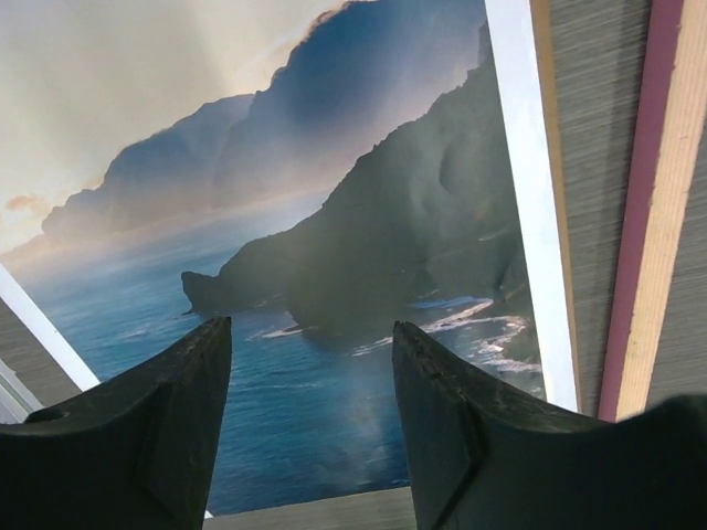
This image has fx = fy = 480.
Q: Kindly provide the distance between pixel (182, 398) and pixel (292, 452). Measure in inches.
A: about 10.4 inches
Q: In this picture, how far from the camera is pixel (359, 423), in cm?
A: about 31.7 centimetres
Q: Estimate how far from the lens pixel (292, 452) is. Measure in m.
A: about 0.334 metres
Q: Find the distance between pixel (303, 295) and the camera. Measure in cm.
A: about 25.9 centimetres
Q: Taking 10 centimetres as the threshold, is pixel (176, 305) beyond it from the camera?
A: yes
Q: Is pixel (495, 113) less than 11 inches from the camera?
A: yes
